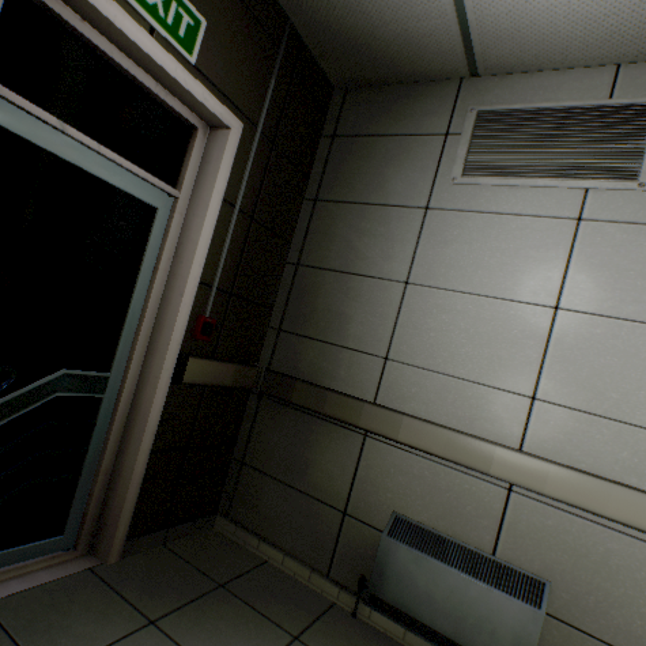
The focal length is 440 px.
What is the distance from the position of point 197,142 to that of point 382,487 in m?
2.25

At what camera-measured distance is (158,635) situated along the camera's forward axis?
1871mm

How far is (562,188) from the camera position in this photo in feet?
8.11

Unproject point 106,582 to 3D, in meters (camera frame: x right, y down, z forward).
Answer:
(-1.09, 1.31, 2.10)

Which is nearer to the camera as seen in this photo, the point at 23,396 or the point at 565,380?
the point at 23,396

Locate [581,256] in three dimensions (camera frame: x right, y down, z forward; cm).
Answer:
(133, -34, 238)

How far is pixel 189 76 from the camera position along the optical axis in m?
2.09

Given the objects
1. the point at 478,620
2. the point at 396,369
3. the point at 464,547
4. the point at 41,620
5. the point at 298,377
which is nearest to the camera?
the point at 41,620

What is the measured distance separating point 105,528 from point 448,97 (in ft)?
10.8

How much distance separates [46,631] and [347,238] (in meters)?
2.60

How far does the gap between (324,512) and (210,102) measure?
245 cm

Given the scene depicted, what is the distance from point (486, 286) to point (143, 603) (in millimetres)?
2433

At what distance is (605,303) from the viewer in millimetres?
2292

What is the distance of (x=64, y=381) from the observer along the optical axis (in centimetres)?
201

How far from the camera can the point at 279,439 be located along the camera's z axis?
2.95 m

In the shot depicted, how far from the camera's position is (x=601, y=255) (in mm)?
2337

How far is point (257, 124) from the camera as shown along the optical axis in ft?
8.57

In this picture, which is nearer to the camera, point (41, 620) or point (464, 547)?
point (41, 620)

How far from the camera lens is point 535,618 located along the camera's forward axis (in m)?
2.07

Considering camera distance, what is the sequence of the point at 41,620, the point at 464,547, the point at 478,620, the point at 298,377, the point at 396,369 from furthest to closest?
the point at 298,377 → the point at 396,369 → the point at 464,547 → the point at 478,620 → the point at 41,620

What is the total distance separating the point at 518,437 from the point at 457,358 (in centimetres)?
51

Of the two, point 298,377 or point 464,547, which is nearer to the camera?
point 464,547

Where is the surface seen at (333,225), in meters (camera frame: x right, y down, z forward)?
(0.06, -0.68, 3.06)
